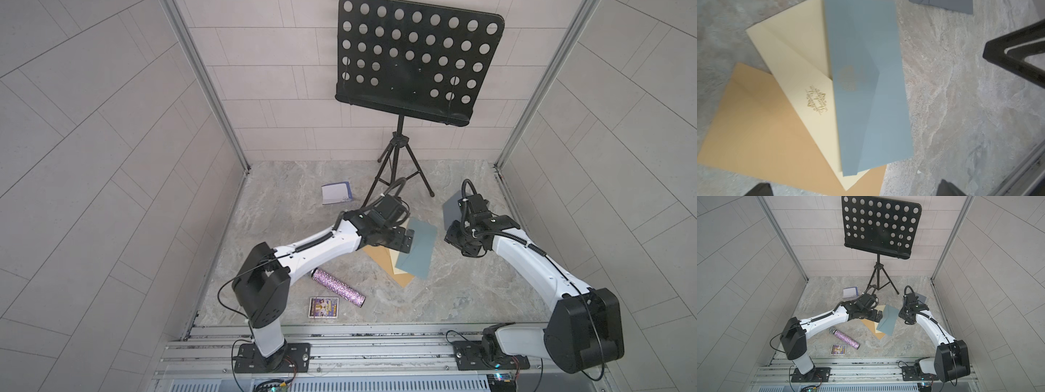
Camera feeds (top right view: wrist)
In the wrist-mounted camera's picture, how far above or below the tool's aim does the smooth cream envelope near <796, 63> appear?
up 15 millimetres

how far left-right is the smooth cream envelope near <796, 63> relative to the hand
left 72 millimetres

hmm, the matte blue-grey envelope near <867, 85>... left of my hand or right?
right

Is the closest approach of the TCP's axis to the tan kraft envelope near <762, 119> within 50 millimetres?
no

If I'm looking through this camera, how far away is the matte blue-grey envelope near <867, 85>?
around 241 millimetres

